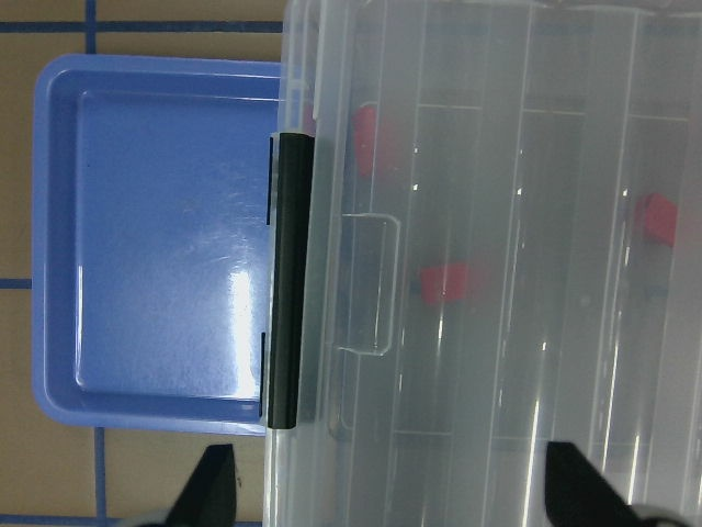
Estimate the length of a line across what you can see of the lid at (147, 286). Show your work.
Physical size ≈ 33.3 cm
Edges: (141, 427), (158, 58)
Apparent size = √((158 − 141)² + (427 − 58)²) = 369 px
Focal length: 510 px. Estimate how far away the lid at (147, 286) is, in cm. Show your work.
Distance from the camera = focal length × physical size / apparent size = 510 × 33.3 / 369 = 46.0 cm
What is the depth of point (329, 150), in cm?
30.6
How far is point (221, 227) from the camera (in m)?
0.47
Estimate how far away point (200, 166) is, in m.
0.47
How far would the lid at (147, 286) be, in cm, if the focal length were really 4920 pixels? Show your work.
Distance from the camera = focal length × physical size / apparent size = 4920 × 33.3 / 369 = 444.0 cm
